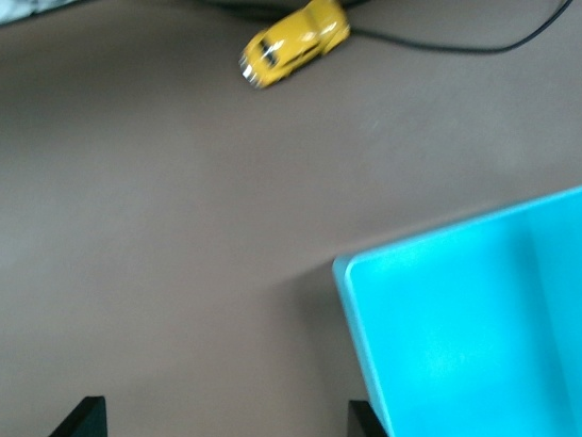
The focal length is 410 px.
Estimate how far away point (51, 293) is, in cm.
43.7
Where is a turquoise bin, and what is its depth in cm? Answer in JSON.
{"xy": [471, 313], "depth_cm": 45.8}
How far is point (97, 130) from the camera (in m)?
0.42
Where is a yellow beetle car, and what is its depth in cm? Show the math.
Position in the image: (315, 29)
Opposite edges: (280, 21), (305, 63)
Span in the image = sqrt((305 - 280)^2 + (63 - 21)^2) = 49 px
Real span ≈ 4.4 cm
Distance from the camera = focal length * real span / span in the image = 410 * 4.4 / 49 = 36.8 cm
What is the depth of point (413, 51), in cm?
42.9
